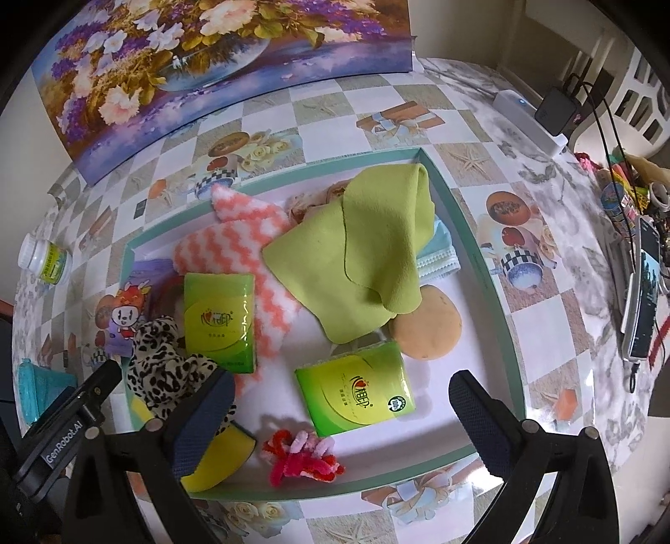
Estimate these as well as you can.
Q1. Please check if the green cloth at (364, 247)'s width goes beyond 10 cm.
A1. No

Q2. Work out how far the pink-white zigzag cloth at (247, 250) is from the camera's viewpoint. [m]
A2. That's 0.170 m.

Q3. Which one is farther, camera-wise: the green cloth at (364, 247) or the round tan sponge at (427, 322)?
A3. It would be the round tan sponge.

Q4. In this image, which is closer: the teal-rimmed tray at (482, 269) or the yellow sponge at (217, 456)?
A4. The yellow sponge, I think.

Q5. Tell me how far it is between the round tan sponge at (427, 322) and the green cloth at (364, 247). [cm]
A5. Around 6.9 cm.

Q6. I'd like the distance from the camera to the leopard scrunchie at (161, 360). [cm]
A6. Maybe 11.6 cm.

